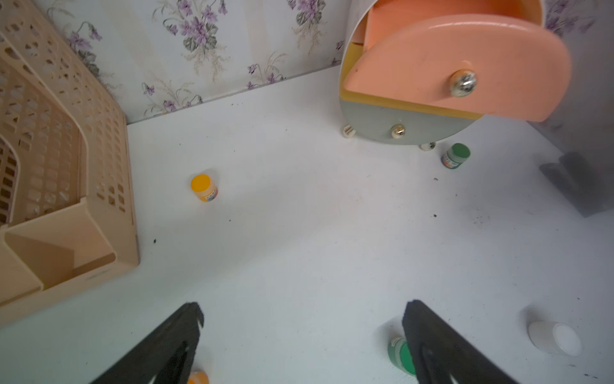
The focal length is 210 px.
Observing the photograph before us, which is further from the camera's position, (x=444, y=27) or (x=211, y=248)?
(x=211, y=248)

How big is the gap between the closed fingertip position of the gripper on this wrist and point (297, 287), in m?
0.23

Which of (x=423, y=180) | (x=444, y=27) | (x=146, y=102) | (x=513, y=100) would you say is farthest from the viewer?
(x=146, y=102)

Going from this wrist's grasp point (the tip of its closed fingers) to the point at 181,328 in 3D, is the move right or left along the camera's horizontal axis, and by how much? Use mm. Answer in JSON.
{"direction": "left", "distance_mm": 46}

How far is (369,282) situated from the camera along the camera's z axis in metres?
0.32

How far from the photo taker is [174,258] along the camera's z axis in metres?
0.32

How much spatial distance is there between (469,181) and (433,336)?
1.382 ft

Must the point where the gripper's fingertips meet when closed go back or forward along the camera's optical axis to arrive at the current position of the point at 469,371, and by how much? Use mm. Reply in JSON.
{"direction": "back", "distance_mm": 35}

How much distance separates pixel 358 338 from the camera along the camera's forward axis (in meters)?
0.28

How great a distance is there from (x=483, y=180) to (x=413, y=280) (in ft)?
0.79

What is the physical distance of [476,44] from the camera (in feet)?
0.60

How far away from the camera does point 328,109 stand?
472 millimetres

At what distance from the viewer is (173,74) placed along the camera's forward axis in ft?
1.37

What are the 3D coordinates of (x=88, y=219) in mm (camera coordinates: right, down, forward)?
(-276, 36, 276)

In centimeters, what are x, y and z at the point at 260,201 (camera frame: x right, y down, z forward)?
(-7.4, 1.9, 37.0)

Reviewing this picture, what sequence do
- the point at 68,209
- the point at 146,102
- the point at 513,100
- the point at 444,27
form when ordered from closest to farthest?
the point at 444,27 < the point at 513,100 < the point at 68,209 < the point at 146,102

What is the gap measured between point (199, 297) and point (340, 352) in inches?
7.95

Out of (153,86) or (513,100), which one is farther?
(153,86)

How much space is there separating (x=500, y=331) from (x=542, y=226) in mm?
195

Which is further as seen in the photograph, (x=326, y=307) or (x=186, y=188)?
(x=186, y=188)

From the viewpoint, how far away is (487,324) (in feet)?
0.97

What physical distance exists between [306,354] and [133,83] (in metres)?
0.52

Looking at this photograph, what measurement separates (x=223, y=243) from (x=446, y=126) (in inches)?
15.85

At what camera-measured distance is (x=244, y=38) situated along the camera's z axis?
0.43 meters

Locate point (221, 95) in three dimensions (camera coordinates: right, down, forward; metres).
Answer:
(-0.186, -0.199, 0.492)

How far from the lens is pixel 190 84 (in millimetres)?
445

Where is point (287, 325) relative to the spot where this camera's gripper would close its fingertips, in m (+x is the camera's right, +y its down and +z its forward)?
(-0.021, 0.120, 0.193)
